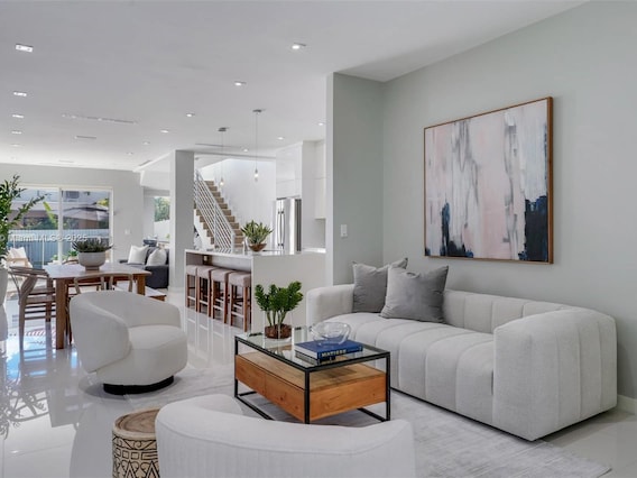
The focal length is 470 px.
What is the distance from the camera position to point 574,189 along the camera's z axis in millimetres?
3572

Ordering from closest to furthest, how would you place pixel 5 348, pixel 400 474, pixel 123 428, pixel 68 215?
pixel 400 474 < pixel 123 428 < pixel 5 348 < pixel 68 215

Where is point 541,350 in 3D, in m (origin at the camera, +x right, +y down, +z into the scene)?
(1.28, 0.64, 2.76)

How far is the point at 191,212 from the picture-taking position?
950cm

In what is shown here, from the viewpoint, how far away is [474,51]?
14.1 ft

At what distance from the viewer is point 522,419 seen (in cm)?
276

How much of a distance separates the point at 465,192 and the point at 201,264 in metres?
4.84

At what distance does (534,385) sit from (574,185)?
163cm

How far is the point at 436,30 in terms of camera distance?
12.8 feet

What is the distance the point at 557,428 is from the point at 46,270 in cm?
532

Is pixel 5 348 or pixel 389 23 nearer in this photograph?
pixel 389 23

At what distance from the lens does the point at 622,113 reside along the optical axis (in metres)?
3.30

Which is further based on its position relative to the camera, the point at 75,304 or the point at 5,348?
the point at 5,348

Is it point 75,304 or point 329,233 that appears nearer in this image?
point 75,304

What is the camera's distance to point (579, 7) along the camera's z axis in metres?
3.53

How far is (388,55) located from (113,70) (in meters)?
2.71

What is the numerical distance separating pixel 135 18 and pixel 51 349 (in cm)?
343

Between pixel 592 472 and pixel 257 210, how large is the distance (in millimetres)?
9719

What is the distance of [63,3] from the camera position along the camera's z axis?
327cm

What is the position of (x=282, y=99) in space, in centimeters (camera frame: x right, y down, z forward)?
(-45, -172, 580)

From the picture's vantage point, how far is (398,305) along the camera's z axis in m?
4.02

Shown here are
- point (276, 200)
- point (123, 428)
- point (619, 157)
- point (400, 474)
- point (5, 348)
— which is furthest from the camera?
point (276, 200)

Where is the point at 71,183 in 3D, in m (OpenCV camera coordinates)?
(-6.28, -1.41, 11.80)
